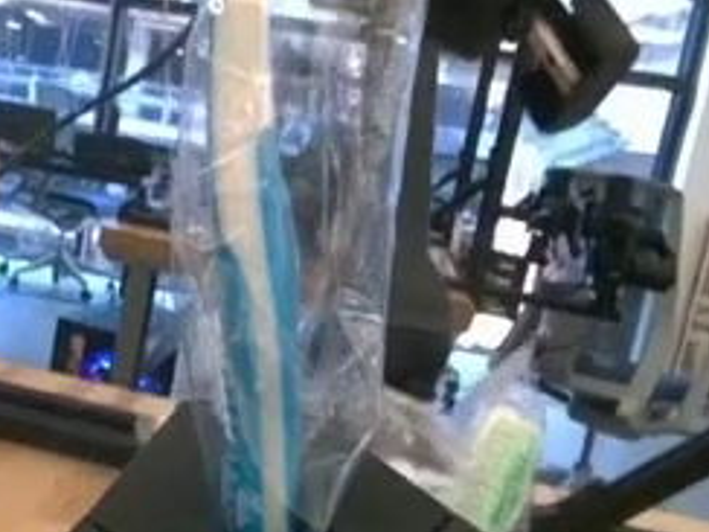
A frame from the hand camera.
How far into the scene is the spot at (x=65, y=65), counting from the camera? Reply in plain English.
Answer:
Close to 4.76 m.
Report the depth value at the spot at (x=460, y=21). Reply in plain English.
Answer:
The depth is 0.40 m.
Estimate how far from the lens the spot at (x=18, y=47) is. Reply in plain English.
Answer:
I'd estimate 4.75 m.
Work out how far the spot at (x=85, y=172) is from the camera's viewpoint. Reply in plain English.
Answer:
It's roughly 4.20 m from the lens.
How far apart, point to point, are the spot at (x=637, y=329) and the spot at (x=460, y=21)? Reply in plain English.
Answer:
About 2.62 m, straight-line.
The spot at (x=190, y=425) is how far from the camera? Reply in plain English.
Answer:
It's 0.10 m away.
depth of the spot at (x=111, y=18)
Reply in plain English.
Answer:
Estimated at 4.75 m.
